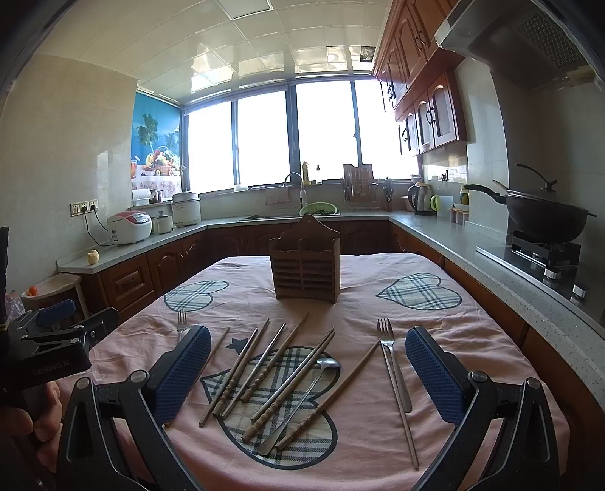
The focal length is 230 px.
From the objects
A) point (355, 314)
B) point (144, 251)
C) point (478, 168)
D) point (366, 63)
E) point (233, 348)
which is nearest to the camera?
point (233, 348)

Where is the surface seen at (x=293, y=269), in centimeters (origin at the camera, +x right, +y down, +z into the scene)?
(-2.7, 2.3, 47.5)

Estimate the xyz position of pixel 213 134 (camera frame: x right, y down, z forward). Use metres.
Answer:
(-0.992, -1.315, 2.064)

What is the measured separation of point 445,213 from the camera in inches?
48.72

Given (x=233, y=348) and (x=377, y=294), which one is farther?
(x=377, y=294)

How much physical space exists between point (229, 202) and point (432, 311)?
6.889 feet

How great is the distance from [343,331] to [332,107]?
2.179 meters

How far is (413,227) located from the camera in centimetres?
97.9

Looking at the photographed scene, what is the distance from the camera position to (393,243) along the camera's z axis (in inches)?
53.65

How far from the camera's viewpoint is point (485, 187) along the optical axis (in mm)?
584

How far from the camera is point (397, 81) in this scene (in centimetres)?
123.5

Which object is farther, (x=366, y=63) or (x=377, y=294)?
(x=366, y=63)

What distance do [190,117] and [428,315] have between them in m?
2.815

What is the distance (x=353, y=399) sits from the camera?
22.4 cm

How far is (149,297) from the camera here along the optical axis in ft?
3.402

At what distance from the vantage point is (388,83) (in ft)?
4.624

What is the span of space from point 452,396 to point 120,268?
4.010 ft

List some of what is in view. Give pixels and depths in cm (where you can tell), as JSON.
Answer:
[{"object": "metal spoon", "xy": [302, 400], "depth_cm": 23.0}, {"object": "wok", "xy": [544, 219]}, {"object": "wooden utensil holder", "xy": [305, 264], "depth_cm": 46.2}]
